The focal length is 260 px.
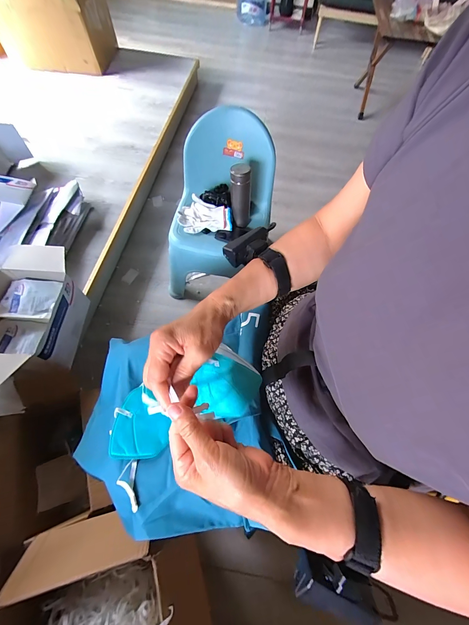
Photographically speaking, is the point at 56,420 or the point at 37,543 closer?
the point at 37,543

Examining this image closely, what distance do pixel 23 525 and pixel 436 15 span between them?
258.4cm

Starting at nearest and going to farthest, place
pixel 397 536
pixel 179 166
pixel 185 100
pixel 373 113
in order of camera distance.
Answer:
pixel 397 536, pixel 179 166, pixel 185 100, pixel 373 113

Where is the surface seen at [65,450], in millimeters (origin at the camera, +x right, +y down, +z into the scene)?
(-482, 392, 738)

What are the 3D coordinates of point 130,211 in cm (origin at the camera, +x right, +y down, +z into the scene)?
(-45.0, -43.6, 112.6)

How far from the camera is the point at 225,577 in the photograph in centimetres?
75.7

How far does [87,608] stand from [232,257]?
68.4 cm

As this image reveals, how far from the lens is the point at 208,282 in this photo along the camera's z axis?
1.127m

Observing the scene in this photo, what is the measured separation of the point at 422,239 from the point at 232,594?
3.380 ft

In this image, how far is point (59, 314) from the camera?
28.85 inches

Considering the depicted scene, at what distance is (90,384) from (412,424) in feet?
2.934

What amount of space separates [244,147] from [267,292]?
2.219 ft

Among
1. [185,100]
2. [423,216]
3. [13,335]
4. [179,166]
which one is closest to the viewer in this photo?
[423,216]

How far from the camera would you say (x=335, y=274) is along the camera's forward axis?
0.260 m

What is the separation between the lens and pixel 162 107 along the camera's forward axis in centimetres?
132.1

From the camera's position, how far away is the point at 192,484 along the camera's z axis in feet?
0.799

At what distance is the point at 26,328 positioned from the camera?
780mm

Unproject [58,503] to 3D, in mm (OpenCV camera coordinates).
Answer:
(-472, 511, 696)

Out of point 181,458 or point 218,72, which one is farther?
point 218,72

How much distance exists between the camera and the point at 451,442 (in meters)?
0.163

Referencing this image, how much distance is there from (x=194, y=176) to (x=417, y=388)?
102.7 centimetres

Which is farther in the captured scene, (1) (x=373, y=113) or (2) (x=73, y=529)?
(1) (x=373, y=113)

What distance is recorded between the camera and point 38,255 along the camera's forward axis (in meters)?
0.744
